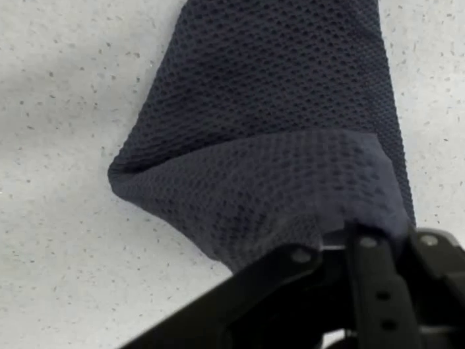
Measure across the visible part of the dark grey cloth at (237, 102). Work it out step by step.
Actual size ≈ 14.8 cm
Edges: (137, 118), (390, 78)
Size in the image = √((390 − 137)² + (118 − 78)²) = 256 px
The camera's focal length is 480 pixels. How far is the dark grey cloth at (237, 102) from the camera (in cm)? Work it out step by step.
Depth = focal length × actual size / size in the image = 480 × 14.8 / 256 = 27.8 cm
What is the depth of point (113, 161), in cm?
30.3
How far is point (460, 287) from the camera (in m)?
0.10
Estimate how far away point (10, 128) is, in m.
0.29
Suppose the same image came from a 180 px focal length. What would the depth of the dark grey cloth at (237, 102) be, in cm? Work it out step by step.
Depth = focal length × actual size / size in the image = 180 × 14.8 / 256 = 10.4 cm
